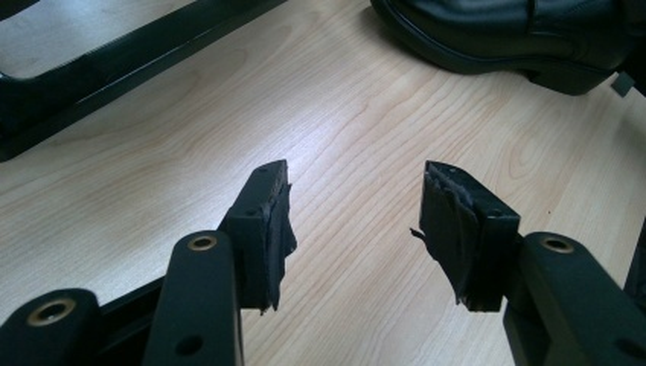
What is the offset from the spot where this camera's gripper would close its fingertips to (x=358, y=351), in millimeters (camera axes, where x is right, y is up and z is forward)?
(11, -91, 78)

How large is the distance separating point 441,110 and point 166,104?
22.1cm

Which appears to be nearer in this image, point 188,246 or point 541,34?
point 188,246

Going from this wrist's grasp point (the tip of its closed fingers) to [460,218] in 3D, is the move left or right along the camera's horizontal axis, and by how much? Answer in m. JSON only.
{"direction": "right", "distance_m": 0.024}

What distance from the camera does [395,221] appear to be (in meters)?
0.232

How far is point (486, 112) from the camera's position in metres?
0.310

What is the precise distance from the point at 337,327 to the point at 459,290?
0.125 metres

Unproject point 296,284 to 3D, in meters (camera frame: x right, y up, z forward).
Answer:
(-0.015, -0.060, 0.195)

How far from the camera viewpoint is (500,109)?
1.042 feet

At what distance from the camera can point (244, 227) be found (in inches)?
2.97

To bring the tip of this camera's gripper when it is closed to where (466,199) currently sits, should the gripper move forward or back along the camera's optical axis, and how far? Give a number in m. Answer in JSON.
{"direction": "back", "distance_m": 0.031}

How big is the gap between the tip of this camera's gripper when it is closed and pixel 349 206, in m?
0.115

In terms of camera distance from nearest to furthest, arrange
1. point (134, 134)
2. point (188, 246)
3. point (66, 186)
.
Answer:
point (188, 246) → point (66, 186) → point (134, 134)

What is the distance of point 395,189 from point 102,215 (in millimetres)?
186

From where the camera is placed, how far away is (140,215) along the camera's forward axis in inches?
7.29

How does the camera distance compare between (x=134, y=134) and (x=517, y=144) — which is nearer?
(x=134, y=134)

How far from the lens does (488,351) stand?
213 millimetres

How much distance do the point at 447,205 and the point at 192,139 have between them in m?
0.173

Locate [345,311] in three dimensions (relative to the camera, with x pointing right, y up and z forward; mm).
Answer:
(14, -78, 197)

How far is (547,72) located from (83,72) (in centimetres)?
40.4

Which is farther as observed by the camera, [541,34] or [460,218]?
[541,34]

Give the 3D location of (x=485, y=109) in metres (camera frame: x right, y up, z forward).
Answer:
(0.155, 0.069, 0.311)

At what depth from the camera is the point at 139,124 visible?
206 mm

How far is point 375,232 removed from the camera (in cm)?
22.4

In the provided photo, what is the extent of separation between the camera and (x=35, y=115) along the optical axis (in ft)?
0.597

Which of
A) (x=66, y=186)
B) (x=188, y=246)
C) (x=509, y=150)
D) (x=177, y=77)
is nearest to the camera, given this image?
(x=188, y=246)

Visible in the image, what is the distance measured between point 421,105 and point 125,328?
27.2 cm
